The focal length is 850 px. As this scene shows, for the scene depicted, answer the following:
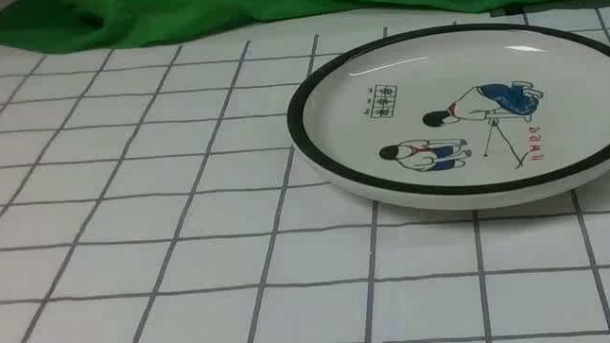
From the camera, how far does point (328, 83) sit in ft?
1.604

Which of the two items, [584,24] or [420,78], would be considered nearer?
[420,78]

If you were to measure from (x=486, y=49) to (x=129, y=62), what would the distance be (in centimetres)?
24.0

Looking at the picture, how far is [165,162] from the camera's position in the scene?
0.473 m

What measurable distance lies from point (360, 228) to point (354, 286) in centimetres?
4.2

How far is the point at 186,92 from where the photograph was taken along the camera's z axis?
1.786 feet

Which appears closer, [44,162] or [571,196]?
[571,196]

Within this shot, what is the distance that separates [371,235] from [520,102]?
13.4 cm

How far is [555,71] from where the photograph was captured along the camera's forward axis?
478 millimetres

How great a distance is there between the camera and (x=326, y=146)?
442mm

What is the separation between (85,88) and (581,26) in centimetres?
32.1

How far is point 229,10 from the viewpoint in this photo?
613 mm

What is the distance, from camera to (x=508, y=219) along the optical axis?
15.09 inches

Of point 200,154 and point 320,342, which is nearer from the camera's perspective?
point 320,342

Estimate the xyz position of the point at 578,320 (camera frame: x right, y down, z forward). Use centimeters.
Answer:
(10.6, 5.8, 32.1)

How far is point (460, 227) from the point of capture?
0.383 m

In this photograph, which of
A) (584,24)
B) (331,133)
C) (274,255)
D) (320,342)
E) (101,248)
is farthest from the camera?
(584,24)

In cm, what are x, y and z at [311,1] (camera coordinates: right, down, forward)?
(0.5, -12.2, 62.4)

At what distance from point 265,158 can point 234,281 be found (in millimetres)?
103

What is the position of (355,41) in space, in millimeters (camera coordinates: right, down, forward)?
(34, -87, 576)

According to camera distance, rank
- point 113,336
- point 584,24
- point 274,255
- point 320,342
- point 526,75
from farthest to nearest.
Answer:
point 584,24 → point 526,75 → point 274,255 → point 113,336 → point 320,342

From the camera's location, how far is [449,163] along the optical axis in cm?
41.9

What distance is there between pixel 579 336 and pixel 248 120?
0.249 metres
